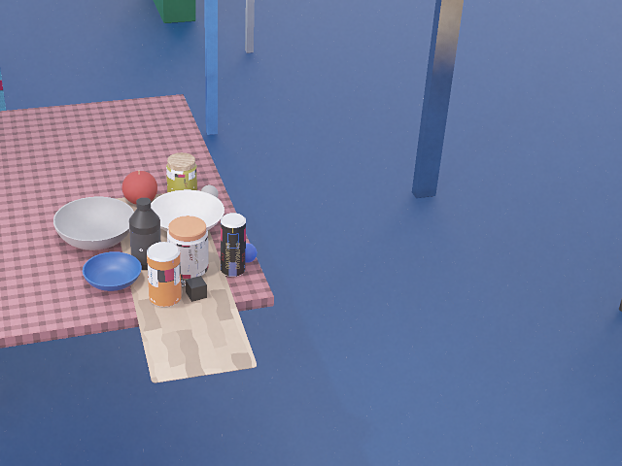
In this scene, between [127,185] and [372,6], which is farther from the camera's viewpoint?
[372,6]

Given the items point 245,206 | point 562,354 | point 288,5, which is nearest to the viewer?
point 562,354

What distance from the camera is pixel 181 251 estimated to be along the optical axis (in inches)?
81.62

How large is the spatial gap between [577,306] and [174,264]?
1607mm

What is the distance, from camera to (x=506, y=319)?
3.06m

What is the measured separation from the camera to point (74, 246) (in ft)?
7.06

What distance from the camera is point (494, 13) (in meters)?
5.14

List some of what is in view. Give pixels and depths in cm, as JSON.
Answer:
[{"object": "block", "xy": [195, 288], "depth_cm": 204.3}, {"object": "bowl", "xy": [188, 206], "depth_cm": 233.1}]

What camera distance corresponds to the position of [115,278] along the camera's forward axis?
210.3cm

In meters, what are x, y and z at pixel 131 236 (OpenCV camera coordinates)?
(-0.377, 0.007, 2.102)

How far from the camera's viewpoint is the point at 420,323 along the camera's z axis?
302.7 centimetres

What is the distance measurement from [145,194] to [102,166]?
0.777 ft

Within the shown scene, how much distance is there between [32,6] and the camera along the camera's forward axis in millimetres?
4906

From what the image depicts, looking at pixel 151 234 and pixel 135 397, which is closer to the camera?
pixel 151 234

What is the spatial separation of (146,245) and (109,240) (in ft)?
0.30

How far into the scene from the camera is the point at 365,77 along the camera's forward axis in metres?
4.43

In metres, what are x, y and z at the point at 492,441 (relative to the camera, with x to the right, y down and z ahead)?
(0.478, 0.550, 2.638)

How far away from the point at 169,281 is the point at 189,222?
0.505 feet
